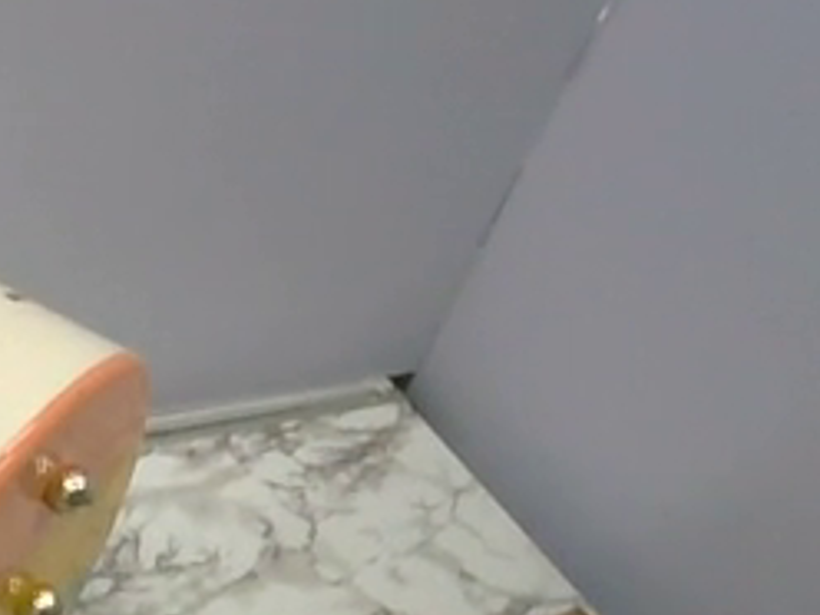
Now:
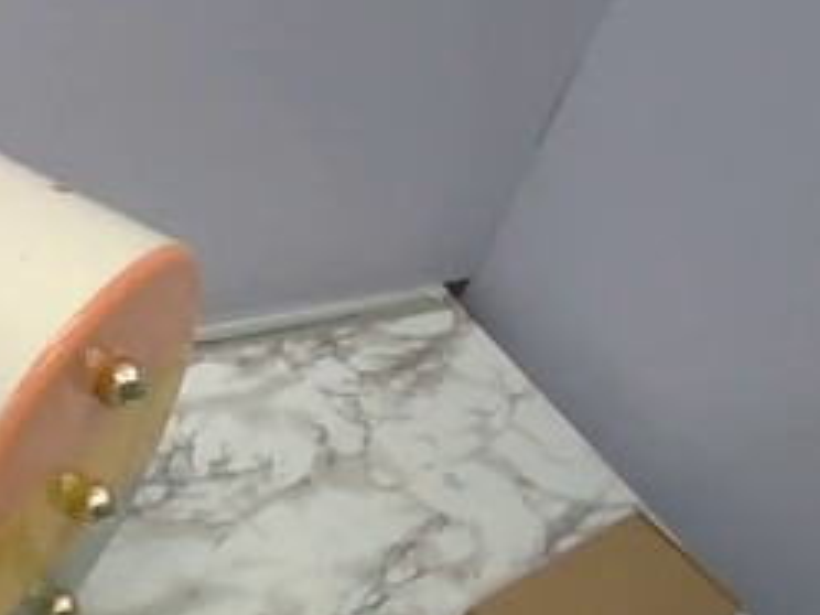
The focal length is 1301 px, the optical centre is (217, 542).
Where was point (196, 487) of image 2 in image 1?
[142, 581]
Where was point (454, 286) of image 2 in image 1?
[399, 379]
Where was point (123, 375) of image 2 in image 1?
[72, 483]
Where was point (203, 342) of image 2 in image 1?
[153, 433]
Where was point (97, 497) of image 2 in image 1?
[44, 600]
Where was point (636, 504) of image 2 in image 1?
[576, 599]
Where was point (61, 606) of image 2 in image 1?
out of view
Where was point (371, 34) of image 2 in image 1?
[320, 142]
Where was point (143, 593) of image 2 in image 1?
out of view
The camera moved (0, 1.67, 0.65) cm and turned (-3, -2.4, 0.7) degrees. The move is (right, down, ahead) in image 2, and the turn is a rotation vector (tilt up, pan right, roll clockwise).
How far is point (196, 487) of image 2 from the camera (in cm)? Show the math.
Match in image 1: (142, 581)
Lens distortion: small
With the camera's turn undone = (142, 581) rotated by (3, 2.4, -0.7) degrees = (197, 513)
Disparity in y = 513 - 487 = 26 px
Pixels from centre = 513 - 542 = -29 px
Depth = (focal length · move down - pixels from centre · move ahead) / disparity = (1301 · 1.67 - (-29) · 0.65) / 26 = (2172.67 - (-18.85)) / 26 = 2191.52 / 26 = 84.3 cm
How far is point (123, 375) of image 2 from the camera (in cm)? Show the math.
Match in image 1: (72, 483)
Lens distortion: small
With the camera's turn undone = (72, 483) rotated by (3, 2.4, -0.7) degrees = (125, 416)
Disparity in y = 416 - 375 = 41 px
Pixels from centre = 416 - 542 = -126 px
Depth = (focal length · move down - pixels from centre · move ahead) / disparity = (1301 · 1.67 - (-126) · 0.65) / 41 = (2172.67 - (-81.9)) / 41 = 2254.57 / 41 = 55.0 cm
